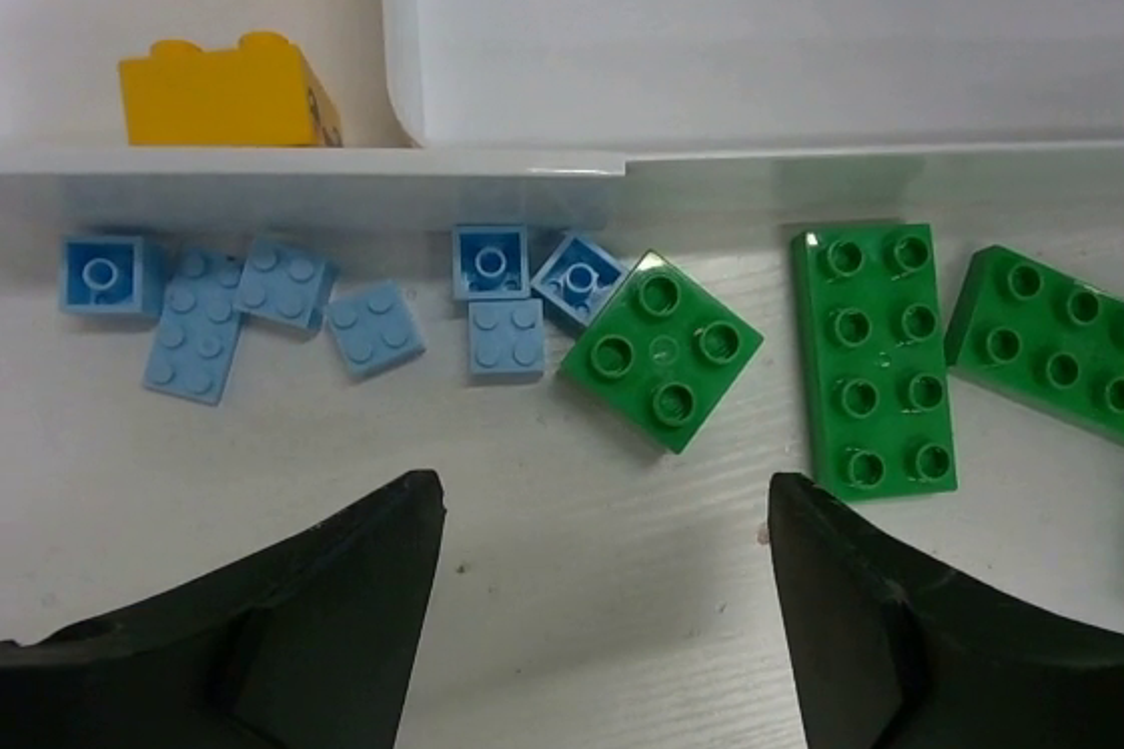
For the white tray seen at (644, 33) to get to the green two-by-four brick seen at (870, 331), it must be dragged across the image to the right.
Along the image's vertical axis, the white tray seen at (644, 33) is displaced from the green two-by-four brick seen at (870, 331) in this direction: up.
